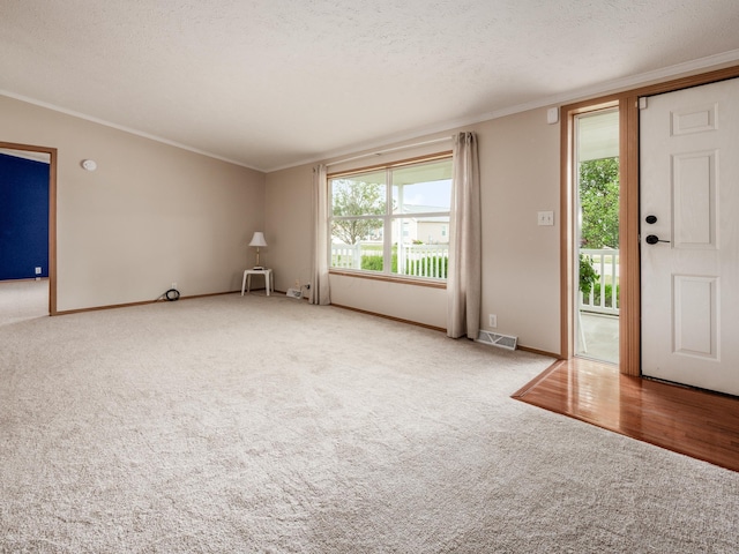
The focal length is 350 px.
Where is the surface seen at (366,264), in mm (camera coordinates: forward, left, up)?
(5027, 41, 173)

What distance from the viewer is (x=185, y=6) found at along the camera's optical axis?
2.28m

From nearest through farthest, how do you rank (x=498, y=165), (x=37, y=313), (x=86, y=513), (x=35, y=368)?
1. (x=86, y=513)
2. (x=35, y=368)
3. (x=498, y=165)
4. (x=37, y=313)

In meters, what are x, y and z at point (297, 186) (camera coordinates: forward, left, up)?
(5.92, 1.22, 1.53)

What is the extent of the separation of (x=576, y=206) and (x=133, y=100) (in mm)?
4747

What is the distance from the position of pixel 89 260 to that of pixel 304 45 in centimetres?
416

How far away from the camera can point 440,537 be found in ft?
3.81

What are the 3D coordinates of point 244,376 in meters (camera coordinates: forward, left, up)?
(2.54, 0.91, -0.72)

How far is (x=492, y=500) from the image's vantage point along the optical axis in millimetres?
1332

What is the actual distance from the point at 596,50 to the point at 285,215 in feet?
16.1

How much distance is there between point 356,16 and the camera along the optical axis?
7.25 feet

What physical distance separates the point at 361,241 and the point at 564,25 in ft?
11.1

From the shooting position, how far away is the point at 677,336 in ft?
8.18

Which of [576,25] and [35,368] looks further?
[35,368]

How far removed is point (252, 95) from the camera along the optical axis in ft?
11.5

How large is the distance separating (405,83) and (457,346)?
7.84ft

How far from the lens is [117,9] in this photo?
2389 millimetres

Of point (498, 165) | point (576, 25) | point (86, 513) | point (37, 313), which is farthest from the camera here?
point (37, 313)

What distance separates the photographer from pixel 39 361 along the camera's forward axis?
279 cm

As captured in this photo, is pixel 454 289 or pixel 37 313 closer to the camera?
pixel 454 289

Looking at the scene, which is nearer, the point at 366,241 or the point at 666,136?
the point at 666,136

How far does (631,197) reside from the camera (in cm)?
263

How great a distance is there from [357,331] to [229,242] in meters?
3.54
